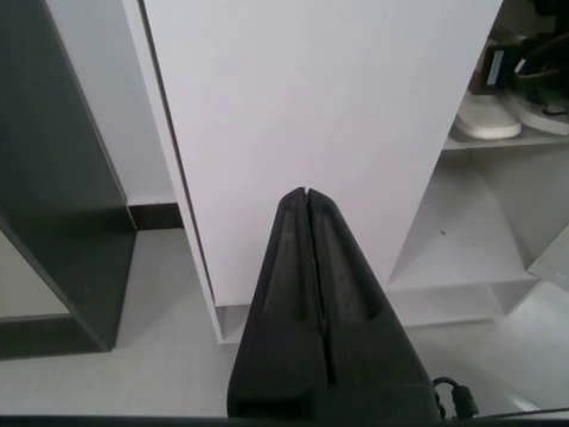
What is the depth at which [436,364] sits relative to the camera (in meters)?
0.557

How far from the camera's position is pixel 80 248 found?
478 millimetres

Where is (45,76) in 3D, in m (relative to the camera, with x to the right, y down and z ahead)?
(-0.266, -0.152, 0.423)

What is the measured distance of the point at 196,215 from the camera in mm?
359

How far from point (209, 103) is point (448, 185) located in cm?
45.9

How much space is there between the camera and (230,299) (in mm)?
477

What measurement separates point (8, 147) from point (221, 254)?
22.3cm

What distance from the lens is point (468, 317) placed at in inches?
23.08

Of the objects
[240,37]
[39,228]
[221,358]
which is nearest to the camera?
[240,37]

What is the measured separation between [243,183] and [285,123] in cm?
6.8

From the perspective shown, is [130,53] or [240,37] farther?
[130,53]

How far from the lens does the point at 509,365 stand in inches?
22.01

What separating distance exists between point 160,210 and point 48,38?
0.313 meters

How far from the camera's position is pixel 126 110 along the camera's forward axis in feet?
1.758

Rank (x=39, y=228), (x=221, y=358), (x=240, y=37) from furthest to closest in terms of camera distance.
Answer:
(x=221, y=358), (x=39, y=228), (x=240, y=37)

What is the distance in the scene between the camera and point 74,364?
53.6 cm

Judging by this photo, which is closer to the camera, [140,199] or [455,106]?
[455,106]

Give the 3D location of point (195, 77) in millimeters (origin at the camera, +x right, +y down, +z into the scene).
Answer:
(-60, -91, 260)

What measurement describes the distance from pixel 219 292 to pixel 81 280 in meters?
0.177

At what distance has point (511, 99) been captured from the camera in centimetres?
41.5

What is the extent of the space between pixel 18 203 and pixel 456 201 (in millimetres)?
565

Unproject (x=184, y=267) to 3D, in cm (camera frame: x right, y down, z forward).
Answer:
(-17.1, 9.2, 65.6)
